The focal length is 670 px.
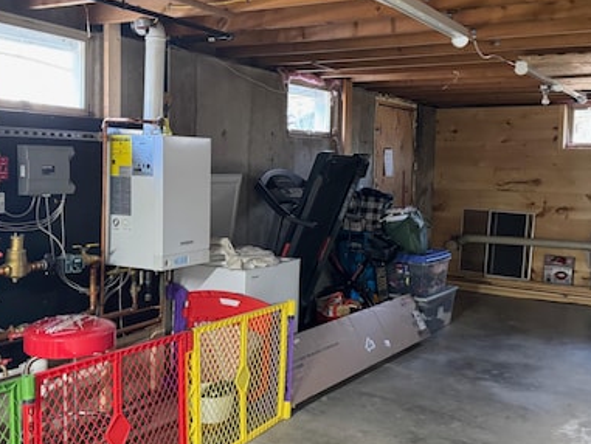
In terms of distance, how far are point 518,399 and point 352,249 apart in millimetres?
2225

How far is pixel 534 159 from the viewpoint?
8.07 m

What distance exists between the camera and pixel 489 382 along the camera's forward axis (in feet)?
15.4

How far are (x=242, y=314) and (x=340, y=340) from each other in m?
1.43

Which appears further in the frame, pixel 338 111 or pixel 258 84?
pixel 338 111

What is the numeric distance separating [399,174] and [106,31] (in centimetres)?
462

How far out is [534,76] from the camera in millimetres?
5305

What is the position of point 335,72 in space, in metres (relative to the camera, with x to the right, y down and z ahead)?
(0.36, -1.32, 5.85)

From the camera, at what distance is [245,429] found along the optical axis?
360 cm

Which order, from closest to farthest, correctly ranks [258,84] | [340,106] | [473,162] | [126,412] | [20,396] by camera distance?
[20,396] → [126,412] → [258,84] → [340,106] → [473,162]

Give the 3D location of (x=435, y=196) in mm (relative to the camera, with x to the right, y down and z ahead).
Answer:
(1848, -341, 8787)

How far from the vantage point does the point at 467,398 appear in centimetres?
438

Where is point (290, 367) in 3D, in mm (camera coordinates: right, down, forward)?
(-26, 842, 3901)

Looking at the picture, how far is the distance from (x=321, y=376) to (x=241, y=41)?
2320mm

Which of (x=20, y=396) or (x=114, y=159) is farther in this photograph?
(x=114, y=159)

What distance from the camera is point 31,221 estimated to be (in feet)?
11.5

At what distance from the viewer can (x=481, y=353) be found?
5.43 metres

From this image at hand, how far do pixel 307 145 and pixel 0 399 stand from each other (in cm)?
372

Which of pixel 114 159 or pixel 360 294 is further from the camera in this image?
pixel 360 294

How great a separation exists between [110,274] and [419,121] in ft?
17.5

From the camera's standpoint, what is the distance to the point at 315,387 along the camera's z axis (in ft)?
14.2

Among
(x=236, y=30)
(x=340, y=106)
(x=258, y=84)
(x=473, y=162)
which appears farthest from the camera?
(x=473, y=162)

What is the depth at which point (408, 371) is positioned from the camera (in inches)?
193
